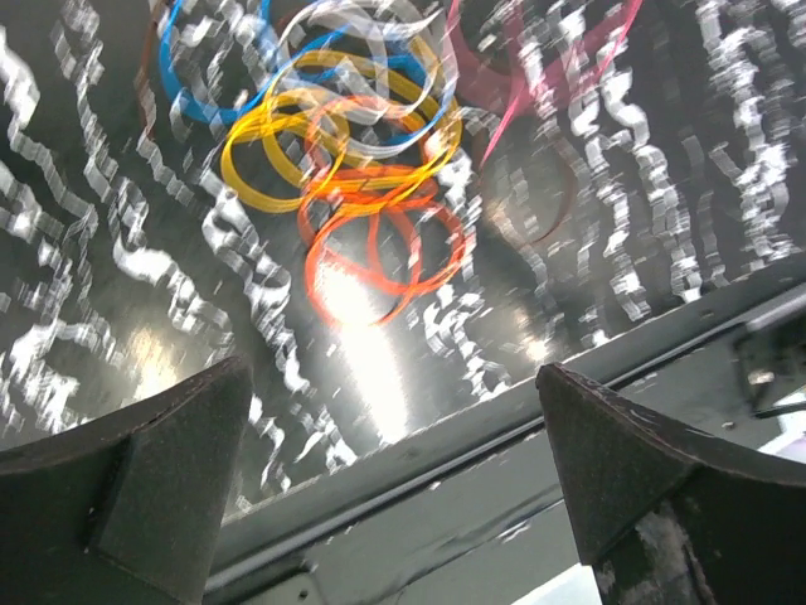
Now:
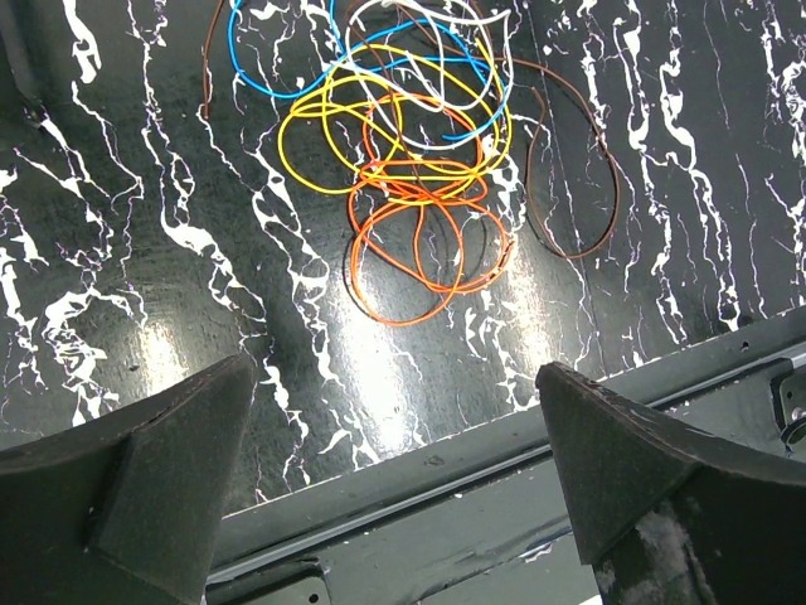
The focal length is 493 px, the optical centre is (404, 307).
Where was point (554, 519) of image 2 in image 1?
[530, 498]
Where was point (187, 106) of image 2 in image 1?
[132, 130]
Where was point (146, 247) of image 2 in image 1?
[106, 274]
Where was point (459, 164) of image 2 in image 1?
[407, 166]
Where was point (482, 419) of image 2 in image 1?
[453, 409]
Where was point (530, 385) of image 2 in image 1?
[498, 372]
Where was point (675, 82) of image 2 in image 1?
[620, 60]
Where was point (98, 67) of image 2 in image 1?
[37, 99]
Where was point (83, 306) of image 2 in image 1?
[50, 338]
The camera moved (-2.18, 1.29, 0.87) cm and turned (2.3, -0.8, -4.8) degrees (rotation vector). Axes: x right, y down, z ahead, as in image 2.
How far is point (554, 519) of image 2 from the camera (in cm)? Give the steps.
In image 1: (530, 498)
Lens distortion: small
Corrected for the turn = (530, 498) rotated by (-2.3, 0.8, 4.8) degrees = (522, 532)
Disparity in x = 522 − 554 = -32 px
Pixels from centre = 522 − 404 = 118 px
Depth = (focal length × move right − pixels from centre × move ahead) / disparity = (493 × (-2.18) − 118 × 0.87) / (-32) = (-1074.74 − 102.66) / (-32) = -1177.4 / (-32) = 36.8 cm
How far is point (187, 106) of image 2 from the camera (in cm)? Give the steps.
In image 1: (132, 130)
Lens distortion: small
Corrected for the turn = (132, 130) rotated by (-2.3, 0.8, 4.8) degrees = (159, 132)
Disparity in x = 159 − 187 = -28 px
Pixels from centre = 159 − 404 = -245 px
Depth = (focal length × move right − pixels from centre × move ahead) / disparity = (493 × (-2.18) − (-245) × 0.87) / (-28) = (-1074.74 − (-213.15)) / (-28) = -861.59 / (-28) = 30.8 cm
